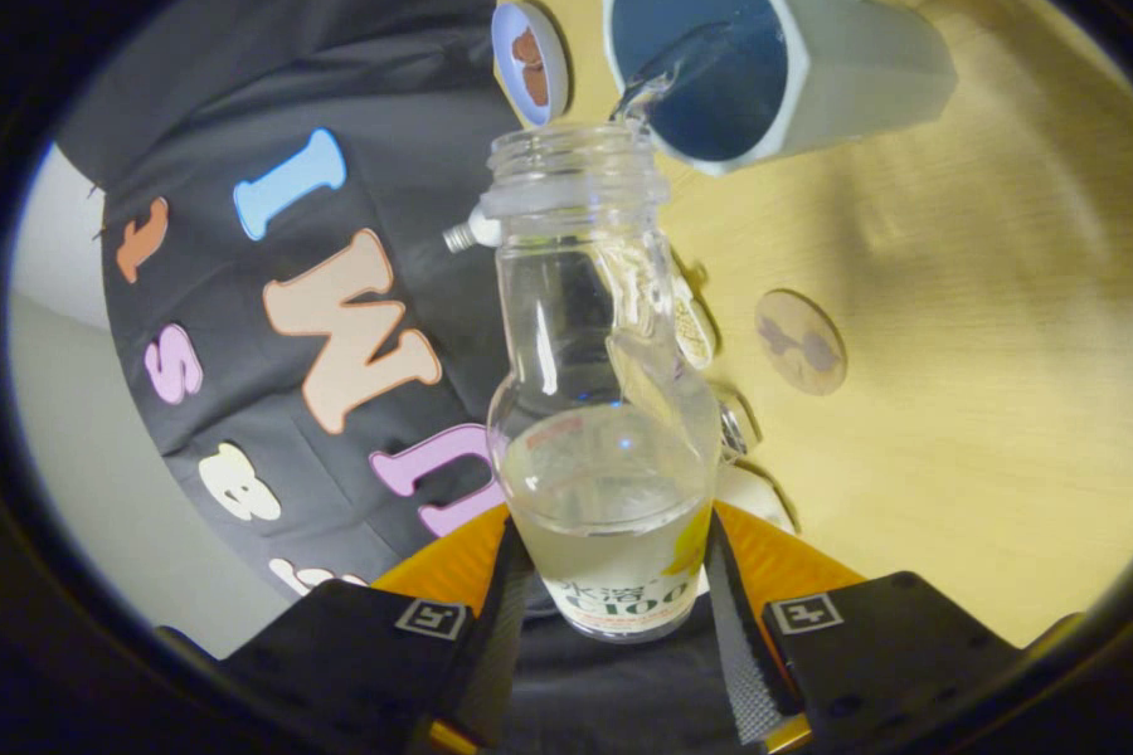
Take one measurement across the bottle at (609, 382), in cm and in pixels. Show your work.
Actual size ≈ 5.0 cm
Edges: (500, 385), (702, 380)
Size in the image = √((702 − 500)² + (385 − 380)²) = 202 px
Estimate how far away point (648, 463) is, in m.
0.09
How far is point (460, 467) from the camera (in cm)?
74.3
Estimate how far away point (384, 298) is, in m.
0.67
